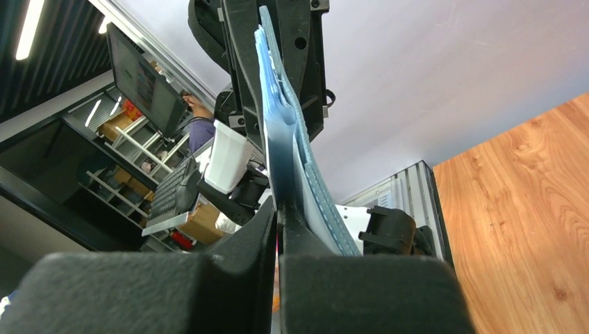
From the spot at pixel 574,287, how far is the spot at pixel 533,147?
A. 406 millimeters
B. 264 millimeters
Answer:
B
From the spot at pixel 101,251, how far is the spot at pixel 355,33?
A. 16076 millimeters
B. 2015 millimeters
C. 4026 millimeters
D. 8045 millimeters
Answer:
C
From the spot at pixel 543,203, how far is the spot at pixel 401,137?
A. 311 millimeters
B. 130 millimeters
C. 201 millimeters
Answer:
A
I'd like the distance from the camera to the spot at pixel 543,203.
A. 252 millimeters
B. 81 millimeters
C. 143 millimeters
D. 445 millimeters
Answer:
D
